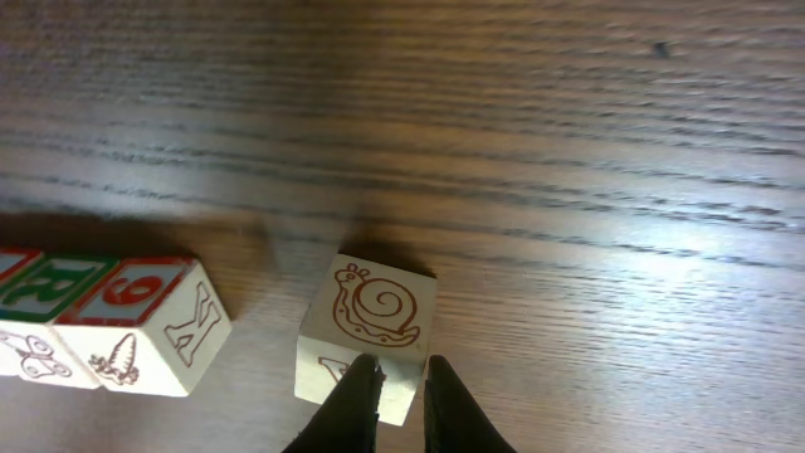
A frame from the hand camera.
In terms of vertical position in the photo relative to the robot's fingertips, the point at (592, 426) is further down.
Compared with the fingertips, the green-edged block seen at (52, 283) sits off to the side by 4.1 inches to the left.
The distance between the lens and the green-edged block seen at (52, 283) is 4.8 inches.
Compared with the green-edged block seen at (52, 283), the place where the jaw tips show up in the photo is lower.
